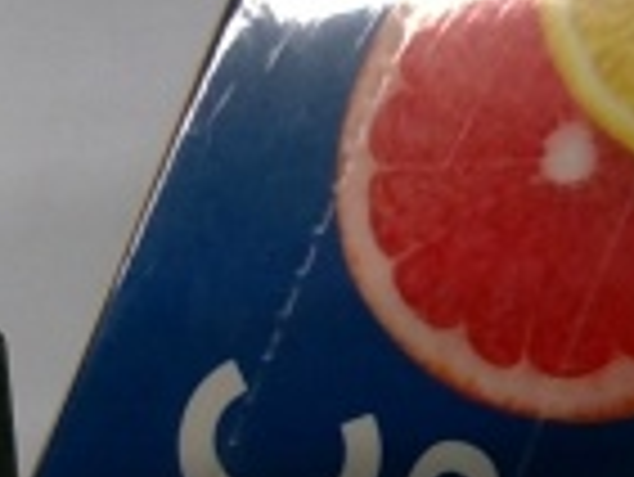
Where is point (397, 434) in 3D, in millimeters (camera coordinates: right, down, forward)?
(6, 14, 71)

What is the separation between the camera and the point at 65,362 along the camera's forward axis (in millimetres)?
127

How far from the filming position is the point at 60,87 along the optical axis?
0.431 ft

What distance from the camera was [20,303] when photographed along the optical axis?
0.128 meters

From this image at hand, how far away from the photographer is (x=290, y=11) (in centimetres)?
7.4

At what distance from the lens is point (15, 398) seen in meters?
0.127

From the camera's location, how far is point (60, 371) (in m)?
0.127

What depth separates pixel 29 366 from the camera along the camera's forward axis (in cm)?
12.7

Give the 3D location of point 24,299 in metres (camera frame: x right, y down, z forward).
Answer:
(-0.039, 0.008, 0.128)

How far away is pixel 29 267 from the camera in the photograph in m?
0.129

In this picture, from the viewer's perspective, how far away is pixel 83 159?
13.0 centimetres
